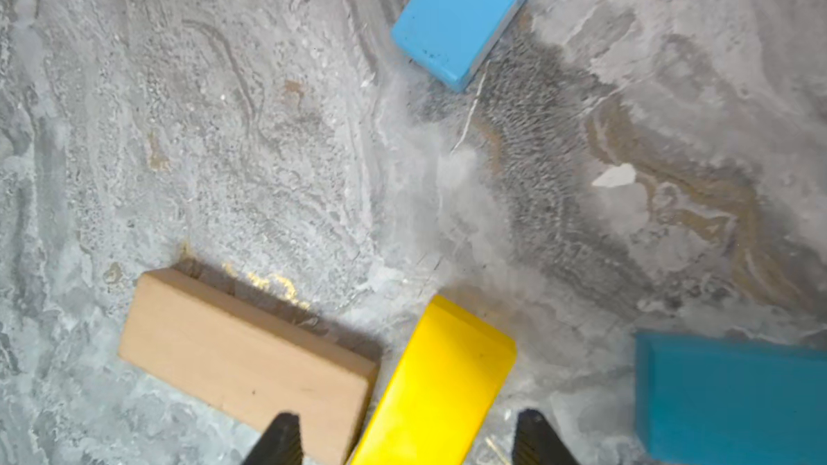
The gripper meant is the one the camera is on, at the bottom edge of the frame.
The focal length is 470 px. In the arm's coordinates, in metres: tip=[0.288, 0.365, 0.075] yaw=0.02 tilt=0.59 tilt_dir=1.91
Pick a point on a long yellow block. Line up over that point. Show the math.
Long yellow block: pixel (441, 393)
Going straight down, the gripper lands at: (446, 371)
Gap right in the image ≈ -0.001 m
Gap up in the image ≈ -0.006 m
Image right, in the arm's axes = (cos(yaw), sin(yaw)) = (cos(0.02), sin(0.02)) = (1.000, 0.020)
Image up, in the arm's axes = (-sin(yaw), cos(yaw)) = (-0.020, 1.000)
Move = gap right × image right + gap up × image up = -0.001 × (1.000, 0.020) + (-0.006) × (-0.020, 1.000) = (-0.001, -0.006) m
New position = tip + move = (0.288, 0.365) + (-0.001, -0.006) = (0.287, 0.359) m
Distance to move = √((-0.001)² + (-0.006)²) = 0.006 m
Lined up before moving (within 0.02 m)? 0.006 < 0.02, so yes
